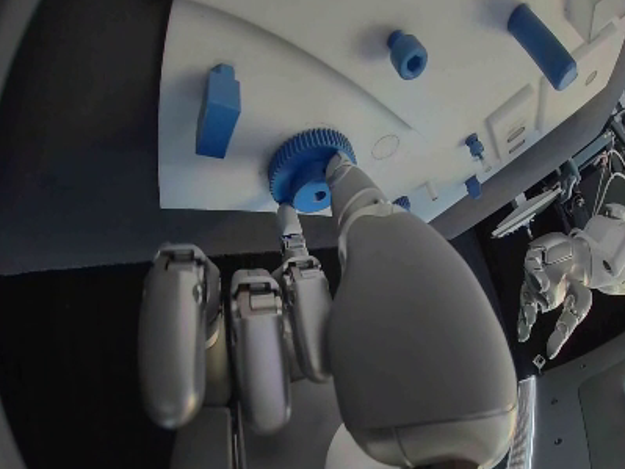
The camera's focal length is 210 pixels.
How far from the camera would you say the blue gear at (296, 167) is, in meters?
That's 0.123 meters.
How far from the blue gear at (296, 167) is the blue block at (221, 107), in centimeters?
Around 6.7 centimeters, point to point.
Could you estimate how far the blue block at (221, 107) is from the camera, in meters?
Approximately 0.056 meters.
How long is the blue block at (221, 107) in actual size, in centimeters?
3.0 centimeters.
